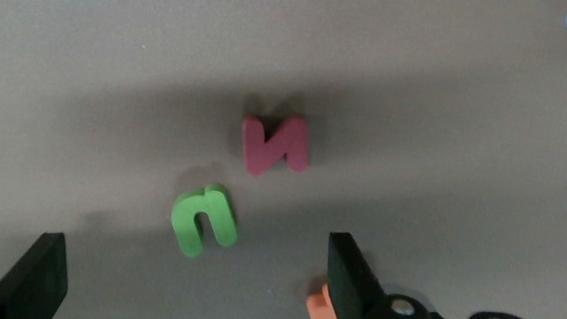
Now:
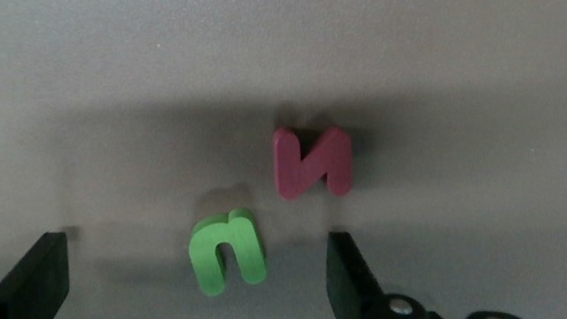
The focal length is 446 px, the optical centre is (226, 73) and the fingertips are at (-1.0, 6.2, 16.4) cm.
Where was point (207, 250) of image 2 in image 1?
[187, 218]
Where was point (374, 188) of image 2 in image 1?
[327, 165]
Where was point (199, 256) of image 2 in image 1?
[180, 224]
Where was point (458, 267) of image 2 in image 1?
[397, 229]
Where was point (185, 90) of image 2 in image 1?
[167, 83]
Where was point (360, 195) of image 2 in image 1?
[315, 171]
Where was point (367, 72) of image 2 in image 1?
[322, 68]
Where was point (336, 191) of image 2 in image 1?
[295, 168]
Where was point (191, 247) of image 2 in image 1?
[172, 216]
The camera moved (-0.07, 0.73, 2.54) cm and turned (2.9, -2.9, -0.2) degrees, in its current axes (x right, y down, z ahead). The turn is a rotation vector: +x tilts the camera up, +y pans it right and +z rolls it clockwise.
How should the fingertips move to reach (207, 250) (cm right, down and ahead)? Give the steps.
Match in image 1: (187, 218)
Lens distortion: small
Without the rotation = (187, 218) rotated by (-2.9, 2.9, 0.2) degrees = (209, 243)
Parallax in y = 243 - 250 = -7 px, too small to triangulate
Depth by eye ≈ 14.9 cm
Right of the camera = (x - centre x) * depth / focal length = (207 - 226) * 14.9 / 446 = -0.6 cm
Down from the camera = (y - centre y) * depth / focal length = (250 - 73) * 14.9 / 446 = 5.9 cm
Offset = (right, down, depth) - fingertips = (-0.6, 5.9, 14.9) - (-1.0, 6.2, 16.4) = (0.4, -0.3, -1.5) cm
If I closed now, would that point be between the fingertips? yes
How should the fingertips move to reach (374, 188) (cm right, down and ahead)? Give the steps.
Match in image 1: (327, 165)
Lens distortion: small
Without the rotation = (327, 165) rotated by (-2.9, 2.9, 0.2) degrees = (352, 191)
Parallax in x = 352 - 374 = -22 px
Pixels from centre = 352 - 226 = 126 px
Depth = (focal length * move right - pixels from centre * move ahead) / parallax = (446 * (-0.07) - 126 * 2.54) / (-22) = (-31.22 - 320.04) / (-22) = -351.26 / (-22) = 16.0 cm
Right of the camera = (x - centre x) * depth / focal length = (374 - 226) * 16.0 / 446 = 5.3 cm
Down from the camera = (y - centre y) * depth / focal length = (188 - 73) * 16.0 / 446 = 4.1 cm
Offset = (right, down, depth) - fingertips = (5.3, 4.1, 16.0) - (-1.0, 6.2, 16.4) = (6.3, -2.1, -0.4) cm
If I closed now, would that point be between the fingertips? no
